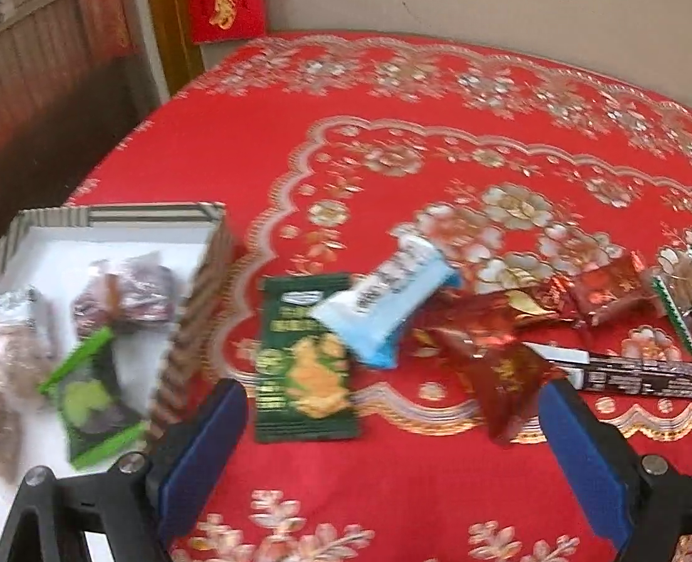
lens-to-point (631, 379) distance (cm): 16.9
camera range to the dark green packet at (304, 364) (cm): 19.0
less depth (the red wrapper at (498, 376) vs point (550, 336)): red wrapper at (498, 376)
farther from lens, the striped tray at (191, 295) or the red-clothed bench at (398, 170): red-clothed bench
which farther point (64, 344) vs point (168, 488): point (64, 344)
farther item, point (354, 249) vs point (630, 54): point (630, 54)
point (474, 374) distance from lens (cm): 16.8
